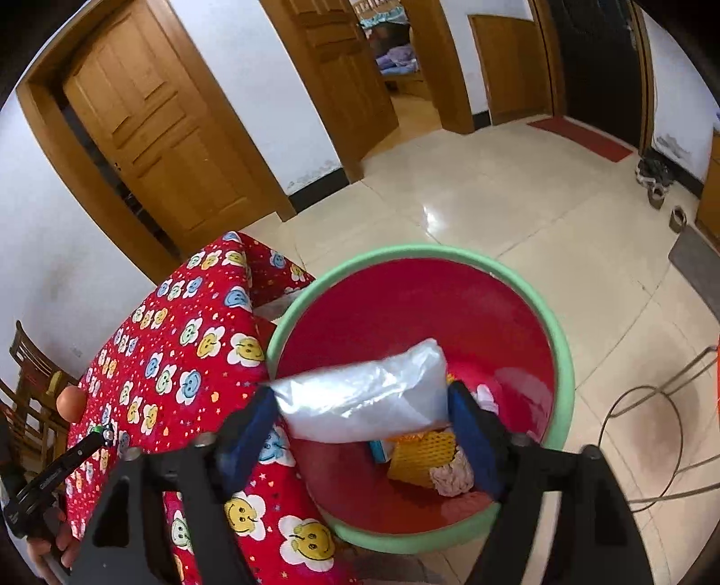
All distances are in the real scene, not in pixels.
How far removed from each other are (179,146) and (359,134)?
117.5 cm

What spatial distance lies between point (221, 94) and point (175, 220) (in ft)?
3.052

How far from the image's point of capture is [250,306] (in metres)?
0.267

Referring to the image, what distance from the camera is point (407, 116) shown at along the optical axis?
6.638 ft

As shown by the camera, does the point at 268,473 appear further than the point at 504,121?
No

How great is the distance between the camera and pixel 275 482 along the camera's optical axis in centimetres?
14.3

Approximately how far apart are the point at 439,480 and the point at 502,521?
298 mm

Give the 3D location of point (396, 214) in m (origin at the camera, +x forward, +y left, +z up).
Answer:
(1.176, -0.161, 0.440)

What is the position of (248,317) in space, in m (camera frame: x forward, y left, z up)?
(0.253, 0.108, -0.004)

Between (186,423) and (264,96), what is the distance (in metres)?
1.402

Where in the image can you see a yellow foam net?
(421, 457)

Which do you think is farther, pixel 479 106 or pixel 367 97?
pixel 367 97

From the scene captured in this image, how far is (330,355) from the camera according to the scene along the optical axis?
0.294 m

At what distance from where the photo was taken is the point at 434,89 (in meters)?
1.452

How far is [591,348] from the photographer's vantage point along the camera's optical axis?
56.5 centimetres

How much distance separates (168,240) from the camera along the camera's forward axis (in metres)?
1.605

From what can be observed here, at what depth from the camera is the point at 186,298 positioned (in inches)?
12.27

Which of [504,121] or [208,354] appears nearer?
[208,354]
